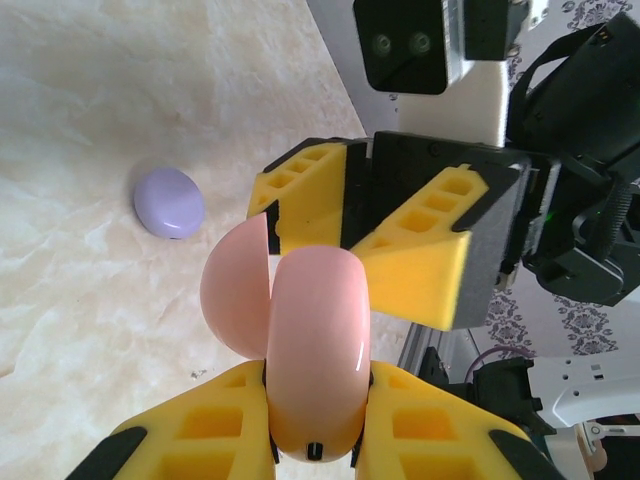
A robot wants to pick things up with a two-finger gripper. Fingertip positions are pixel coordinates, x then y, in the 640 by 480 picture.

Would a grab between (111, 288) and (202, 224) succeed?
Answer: No

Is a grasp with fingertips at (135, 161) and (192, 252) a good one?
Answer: Yes

